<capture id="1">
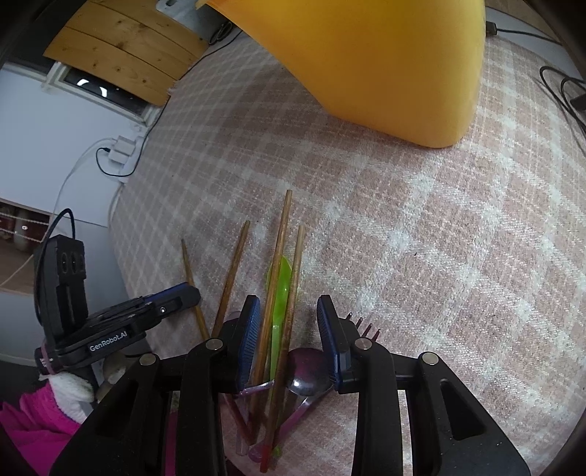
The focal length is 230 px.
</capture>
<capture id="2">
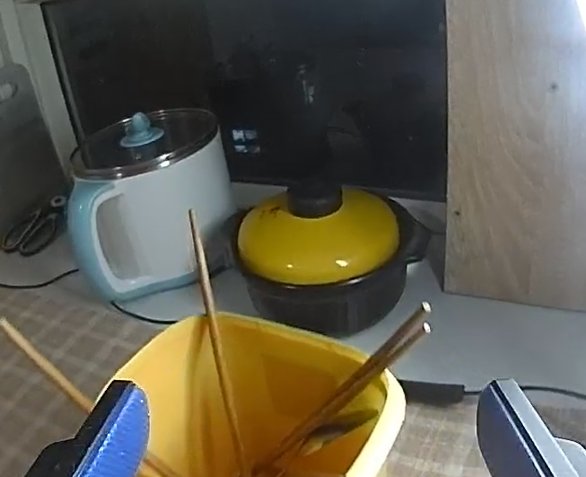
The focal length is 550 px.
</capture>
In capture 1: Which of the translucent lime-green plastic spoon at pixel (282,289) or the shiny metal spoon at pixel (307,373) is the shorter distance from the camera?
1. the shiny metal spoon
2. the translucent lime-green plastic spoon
1
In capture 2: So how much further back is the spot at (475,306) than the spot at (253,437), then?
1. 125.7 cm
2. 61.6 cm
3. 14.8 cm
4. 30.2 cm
3
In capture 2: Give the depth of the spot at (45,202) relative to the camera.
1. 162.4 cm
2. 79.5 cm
2
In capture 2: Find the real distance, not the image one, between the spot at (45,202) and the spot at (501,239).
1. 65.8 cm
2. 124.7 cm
1
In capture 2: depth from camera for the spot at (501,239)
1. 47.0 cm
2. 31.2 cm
1
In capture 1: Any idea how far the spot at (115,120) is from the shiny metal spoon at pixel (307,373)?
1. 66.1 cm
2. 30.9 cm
1
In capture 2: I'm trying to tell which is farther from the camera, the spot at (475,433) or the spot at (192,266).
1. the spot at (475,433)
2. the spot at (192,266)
2
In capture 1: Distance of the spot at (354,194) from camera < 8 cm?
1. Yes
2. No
2
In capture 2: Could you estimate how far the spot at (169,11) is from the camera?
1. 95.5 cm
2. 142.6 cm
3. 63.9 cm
3
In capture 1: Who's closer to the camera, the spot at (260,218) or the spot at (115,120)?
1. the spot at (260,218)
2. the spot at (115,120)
1
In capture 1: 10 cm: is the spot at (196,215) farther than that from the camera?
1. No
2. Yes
2
